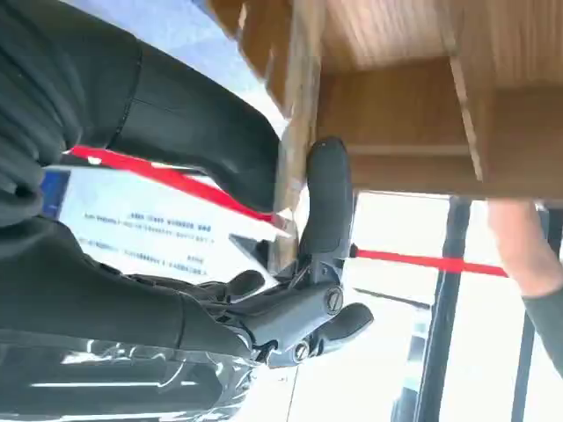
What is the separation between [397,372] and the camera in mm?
3457

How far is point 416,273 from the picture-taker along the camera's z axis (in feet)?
11.684

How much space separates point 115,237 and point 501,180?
4.767 meters

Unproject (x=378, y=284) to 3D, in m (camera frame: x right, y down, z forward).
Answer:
(0.975, 0.735, 3.745)

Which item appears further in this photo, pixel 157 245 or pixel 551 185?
pixel 157 245

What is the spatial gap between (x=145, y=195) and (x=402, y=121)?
4510 mm

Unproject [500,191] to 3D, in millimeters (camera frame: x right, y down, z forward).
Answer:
(123, -11, 206)

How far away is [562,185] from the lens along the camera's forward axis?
0.190 meters

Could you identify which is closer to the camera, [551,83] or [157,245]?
[551,83]

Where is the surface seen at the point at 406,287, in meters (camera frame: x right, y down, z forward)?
(1.208, 0.732, 3.581)

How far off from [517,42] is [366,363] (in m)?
3.865

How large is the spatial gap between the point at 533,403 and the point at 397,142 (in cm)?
344.8

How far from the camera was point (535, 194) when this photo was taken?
19.6 centimetres

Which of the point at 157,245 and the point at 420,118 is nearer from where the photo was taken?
the point at 420,118

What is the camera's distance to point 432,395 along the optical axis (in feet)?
10.303

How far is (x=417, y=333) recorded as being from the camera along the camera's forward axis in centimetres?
343.9

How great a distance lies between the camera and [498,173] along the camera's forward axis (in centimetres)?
20.8

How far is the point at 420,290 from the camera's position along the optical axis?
11.478ft

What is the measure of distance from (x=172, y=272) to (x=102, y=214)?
155.3 centimetres

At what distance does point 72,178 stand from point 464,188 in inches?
237.39

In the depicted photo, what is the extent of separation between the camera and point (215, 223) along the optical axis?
3.740m
